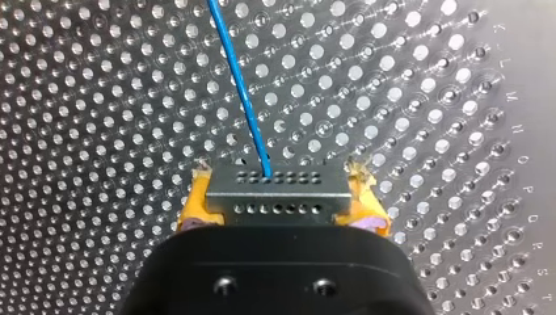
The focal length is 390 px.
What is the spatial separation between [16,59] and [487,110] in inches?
14.27

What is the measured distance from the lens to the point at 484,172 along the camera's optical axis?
0.829 feet

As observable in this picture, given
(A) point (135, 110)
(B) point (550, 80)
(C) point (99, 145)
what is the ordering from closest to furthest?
(B) point (550, 80) → (A) point (135, 110) → (C) point (99, 145)

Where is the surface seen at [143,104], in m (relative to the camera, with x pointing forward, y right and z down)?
(0.309, -0.104, -0.045)

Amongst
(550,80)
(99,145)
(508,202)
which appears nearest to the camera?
(550,80)

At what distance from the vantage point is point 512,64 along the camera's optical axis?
22.7 cm

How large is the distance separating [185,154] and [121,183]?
0.07 m

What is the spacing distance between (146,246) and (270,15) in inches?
9.18

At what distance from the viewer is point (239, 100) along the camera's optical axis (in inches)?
11.21

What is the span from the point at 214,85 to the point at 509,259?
238 mm

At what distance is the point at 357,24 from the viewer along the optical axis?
244 mm

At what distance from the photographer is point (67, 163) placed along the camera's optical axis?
1.165ft

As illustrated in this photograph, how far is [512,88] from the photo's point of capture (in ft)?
0.76

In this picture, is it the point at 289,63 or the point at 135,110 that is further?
the point at 135,110

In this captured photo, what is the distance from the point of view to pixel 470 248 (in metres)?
0.27

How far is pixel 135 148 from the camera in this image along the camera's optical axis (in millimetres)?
326

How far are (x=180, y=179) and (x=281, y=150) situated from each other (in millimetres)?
93

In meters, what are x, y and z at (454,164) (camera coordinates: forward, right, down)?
(0.256, 0.116, 0.002)

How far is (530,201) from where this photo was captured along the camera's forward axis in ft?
0.82

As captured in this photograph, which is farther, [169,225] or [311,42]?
[169,225]

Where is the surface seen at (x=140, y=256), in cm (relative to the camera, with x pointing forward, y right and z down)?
(36.9, -12.7, 8.8)

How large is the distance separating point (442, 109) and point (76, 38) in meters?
0.27

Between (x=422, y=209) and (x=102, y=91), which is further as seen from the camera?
(x=102, y=91)
